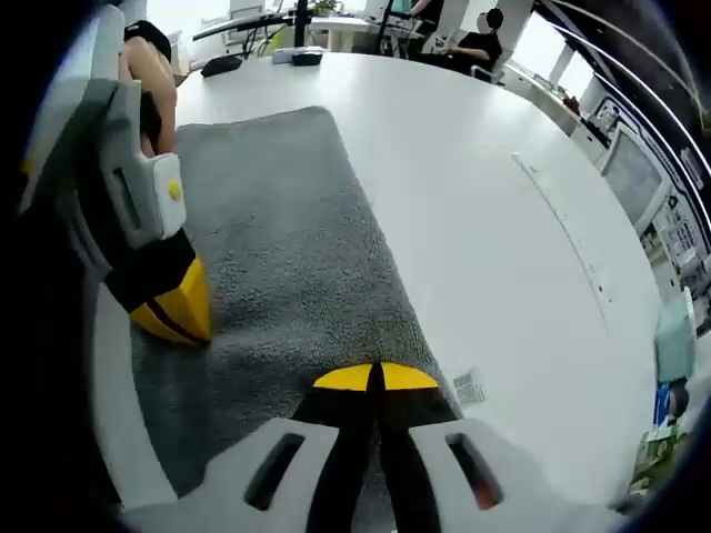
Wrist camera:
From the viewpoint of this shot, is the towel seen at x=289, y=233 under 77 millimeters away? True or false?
False
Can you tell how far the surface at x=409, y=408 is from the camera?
About 69 millimeters
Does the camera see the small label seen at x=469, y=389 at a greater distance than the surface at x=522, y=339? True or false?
False
